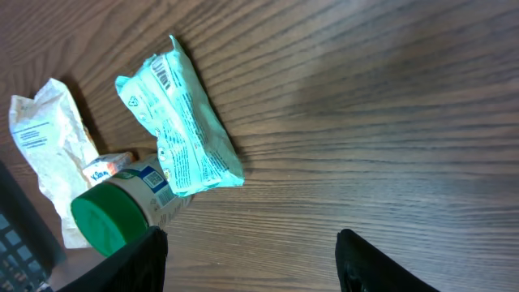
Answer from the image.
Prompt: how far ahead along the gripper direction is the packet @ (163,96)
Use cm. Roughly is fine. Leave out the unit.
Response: 13

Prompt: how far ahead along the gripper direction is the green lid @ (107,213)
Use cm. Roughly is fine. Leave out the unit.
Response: 8

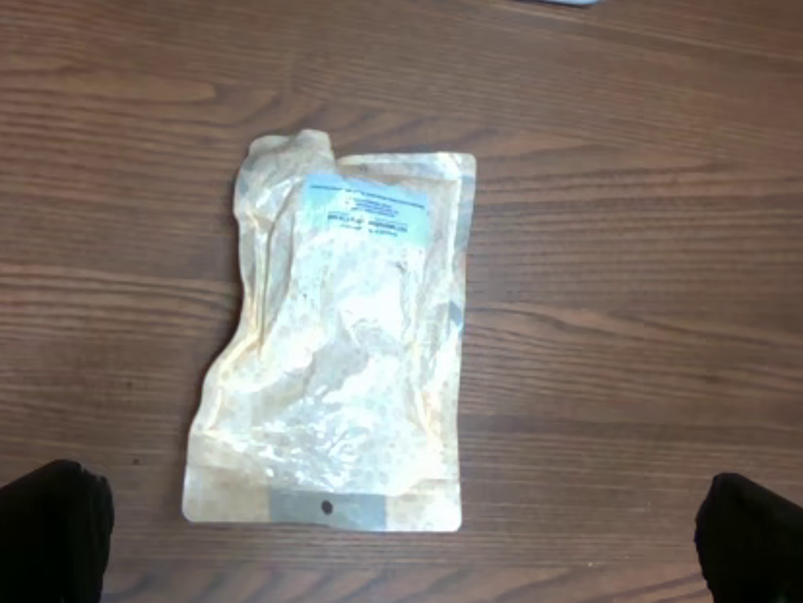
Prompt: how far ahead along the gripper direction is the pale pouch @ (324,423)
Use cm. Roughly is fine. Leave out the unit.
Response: 20

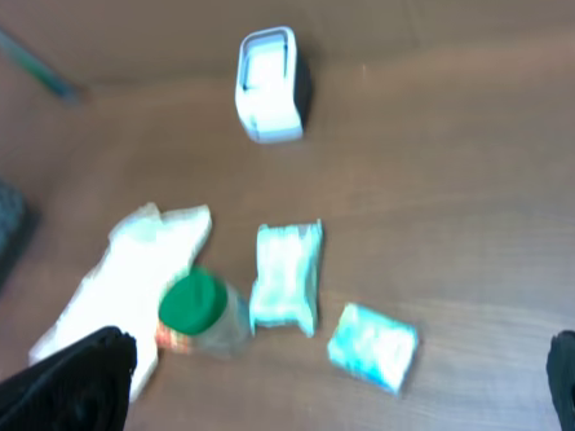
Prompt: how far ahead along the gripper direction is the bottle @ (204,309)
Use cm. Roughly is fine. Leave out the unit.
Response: 24

